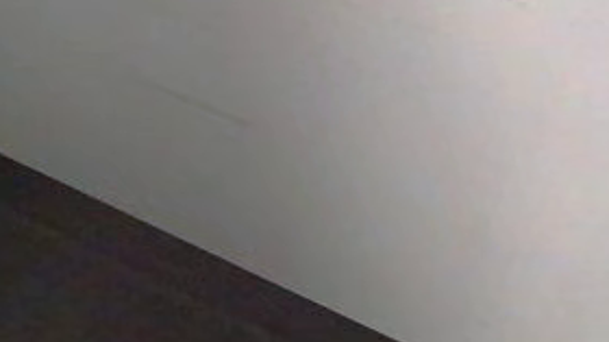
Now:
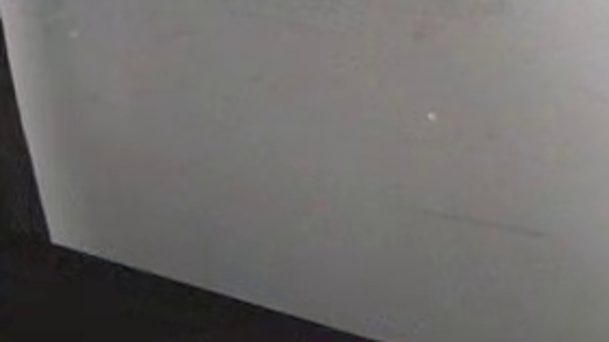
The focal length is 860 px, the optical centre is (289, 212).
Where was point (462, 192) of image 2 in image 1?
[177, 68]
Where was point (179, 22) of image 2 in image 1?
out of view
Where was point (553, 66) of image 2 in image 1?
out of view
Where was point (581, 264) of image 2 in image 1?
[277, 162]
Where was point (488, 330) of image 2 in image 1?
[177, 213]
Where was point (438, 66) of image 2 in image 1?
out of view
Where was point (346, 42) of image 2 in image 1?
out of view
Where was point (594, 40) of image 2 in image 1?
out of view
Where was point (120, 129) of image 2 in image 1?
out of view
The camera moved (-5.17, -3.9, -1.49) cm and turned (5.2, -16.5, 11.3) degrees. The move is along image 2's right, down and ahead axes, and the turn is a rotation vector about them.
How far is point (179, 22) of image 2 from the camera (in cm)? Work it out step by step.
Match in image 1: out of view, so can't triangulate
Depth ~ 84.0 cm
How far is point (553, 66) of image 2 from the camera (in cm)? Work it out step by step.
Match in image 1: out of view, so can't triangulate
Depth ~ 67.6 cm
